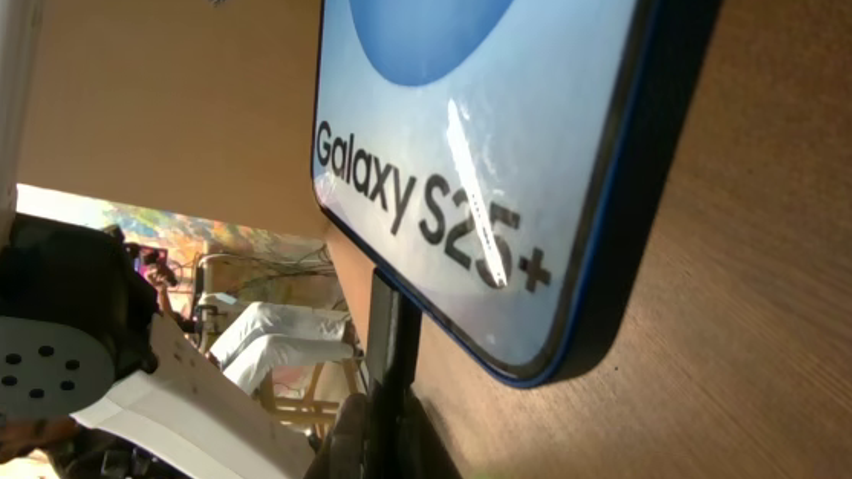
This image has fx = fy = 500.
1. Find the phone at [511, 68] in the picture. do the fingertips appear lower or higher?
The fingertips are lower in the picture.
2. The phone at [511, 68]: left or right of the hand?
I'm going with right.
